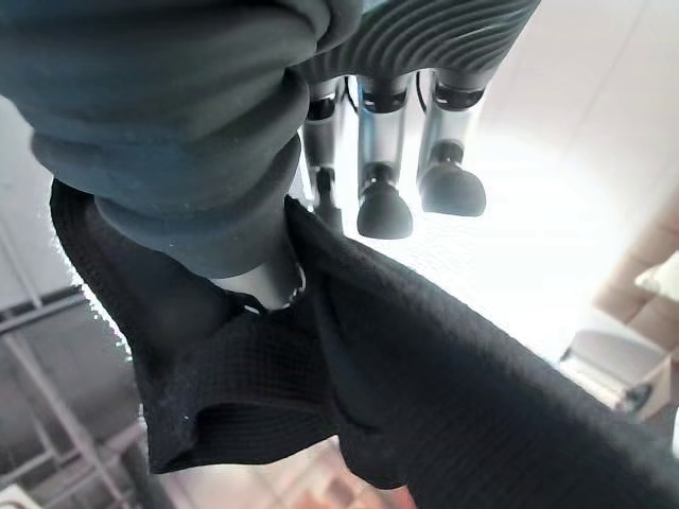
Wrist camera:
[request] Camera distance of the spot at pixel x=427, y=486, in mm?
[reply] ~60mm
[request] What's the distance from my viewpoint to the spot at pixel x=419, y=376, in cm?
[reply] ~6.3cm
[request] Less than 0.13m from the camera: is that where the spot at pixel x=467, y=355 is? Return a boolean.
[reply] true
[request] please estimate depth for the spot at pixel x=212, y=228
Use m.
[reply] ~0.066m
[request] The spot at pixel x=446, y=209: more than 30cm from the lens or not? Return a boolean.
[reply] false
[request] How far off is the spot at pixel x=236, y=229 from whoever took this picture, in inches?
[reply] ~2.6in
